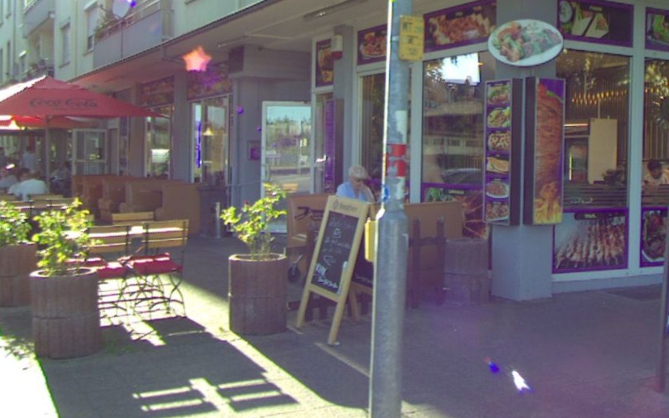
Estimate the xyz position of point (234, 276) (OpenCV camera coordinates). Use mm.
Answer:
(-835, 539, 6679)

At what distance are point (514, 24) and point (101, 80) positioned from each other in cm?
1419

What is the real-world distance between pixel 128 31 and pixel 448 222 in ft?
42.5

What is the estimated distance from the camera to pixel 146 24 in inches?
703

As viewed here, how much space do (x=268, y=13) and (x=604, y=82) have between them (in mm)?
7340

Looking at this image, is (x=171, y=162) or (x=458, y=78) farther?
(x=171, y=162)

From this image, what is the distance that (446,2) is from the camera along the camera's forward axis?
916cm

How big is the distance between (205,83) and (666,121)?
146 ft

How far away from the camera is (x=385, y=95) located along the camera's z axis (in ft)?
37.4

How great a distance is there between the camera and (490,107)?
8.26m

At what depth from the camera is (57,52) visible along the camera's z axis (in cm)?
2861

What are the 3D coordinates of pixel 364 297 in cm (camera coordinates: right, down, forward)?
(27, 78, 741)

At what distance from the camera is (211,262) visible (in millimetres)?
10864

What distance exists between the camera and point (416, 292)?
7698 millimetres

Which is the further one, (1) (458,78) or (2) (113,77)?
(2) (113,77)

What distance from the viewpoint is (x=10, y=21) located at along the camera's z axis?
39.3 metres

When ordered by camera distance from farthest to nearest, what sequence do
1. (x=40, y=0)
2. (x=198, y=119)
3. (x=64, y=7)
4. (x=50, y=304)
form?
1. (x=40, y=0)
2. (x=64, y=7)
3. (x=198, y=119)
4. (x=50, y=304)

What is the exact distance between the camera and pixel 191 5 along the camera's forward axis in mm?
16102

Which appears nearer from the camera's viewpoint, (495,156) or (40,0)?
(495,156)

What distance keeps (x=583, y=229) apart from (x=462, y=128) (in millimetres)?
3903

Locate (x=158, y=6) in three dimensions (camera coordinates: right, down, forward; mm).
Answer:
(-4461, -4935, 19900)

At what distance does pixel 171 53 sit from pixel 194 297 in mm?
7462

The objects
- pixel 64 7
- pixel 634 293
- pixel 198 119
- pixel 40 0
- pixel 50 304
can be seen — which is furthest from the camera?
pixel 40 0
